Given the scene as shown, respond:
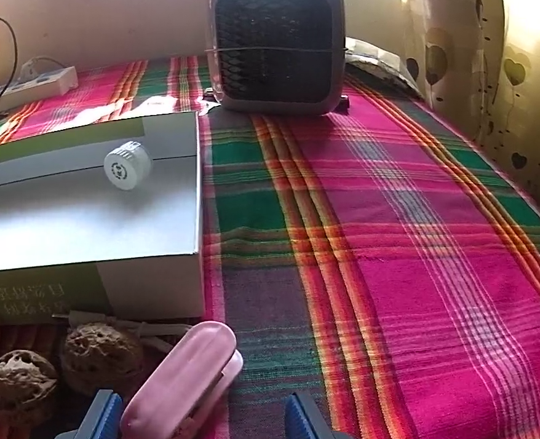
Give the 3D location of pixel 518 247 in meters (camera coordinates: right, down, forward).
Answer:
(0.164, 0.008, 0.210)

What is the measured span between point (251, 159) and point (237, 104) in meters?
0.088

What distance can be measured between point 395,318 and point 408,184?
124 millimetres

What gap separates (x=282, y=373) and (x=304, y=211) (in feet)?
0.341

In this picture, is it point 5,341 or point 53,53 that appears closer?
point 5,341

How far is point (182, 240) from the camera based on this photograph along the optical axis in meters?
0.188

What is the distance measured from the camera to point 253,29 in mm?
287

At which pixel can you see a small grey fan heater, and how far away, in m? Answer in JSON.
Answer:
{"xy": [277, 45], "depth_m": 0.292}

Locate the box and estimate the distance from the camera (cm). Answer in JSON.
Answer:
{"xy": [59, 224], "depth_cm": 19.9}

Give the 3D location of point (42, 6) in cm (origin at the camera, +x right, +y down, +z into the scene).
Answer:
(-33.6, -37.7, 46.9)

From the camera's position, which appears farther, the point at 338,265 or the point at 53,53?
the point at 53,53

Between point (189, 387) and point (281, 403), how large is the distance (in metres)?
0.037

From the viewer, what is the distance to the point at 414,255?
0.631ft

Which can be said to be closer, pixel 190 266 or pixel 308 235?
pixel 190 266

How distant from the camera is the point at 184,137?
0.818 feet

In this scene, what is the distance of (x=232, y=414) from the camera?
0.387 feet

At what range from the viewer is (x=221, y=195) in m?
0.224

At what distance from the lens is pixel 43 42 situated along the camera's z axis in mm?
502

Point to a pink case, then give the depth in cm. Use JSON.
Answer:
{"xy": [182, 396], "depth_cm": 10.2}

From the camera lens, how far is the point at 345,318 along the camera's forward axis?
155mm
